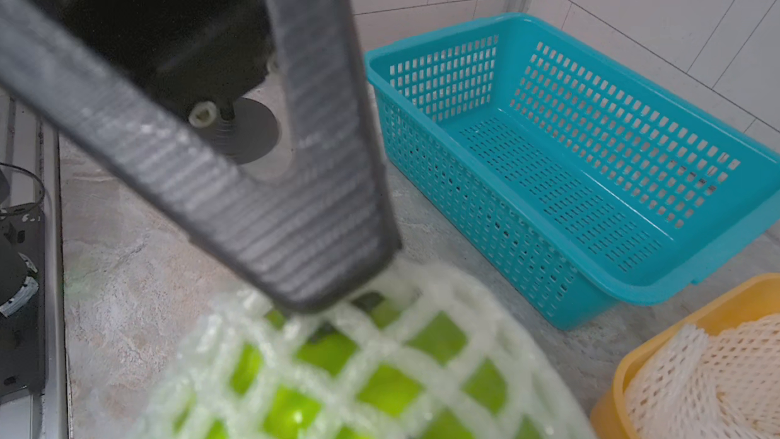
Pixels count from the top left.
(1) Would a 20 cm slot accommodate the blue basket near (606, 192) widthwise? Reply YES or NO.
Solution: NO
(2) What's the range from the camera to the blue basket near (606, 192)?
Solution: 49.9 cm
